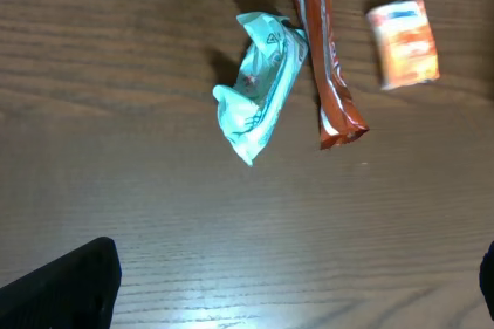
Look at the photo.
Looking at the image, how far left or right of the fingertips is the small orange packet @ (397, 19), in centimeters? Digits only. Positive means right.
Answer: 8.8
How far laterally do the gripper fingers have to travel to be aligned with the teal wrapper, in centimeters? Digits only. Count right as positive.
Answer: -3.4
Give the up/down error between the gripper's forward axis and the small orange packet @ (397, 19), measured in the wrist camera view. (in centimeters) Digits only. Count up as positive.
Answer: 0.9
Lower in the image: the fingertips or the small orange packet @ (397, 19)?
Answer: the fingertips
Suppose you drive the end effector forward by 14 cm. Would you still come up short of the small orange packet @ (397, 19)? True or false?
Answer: true
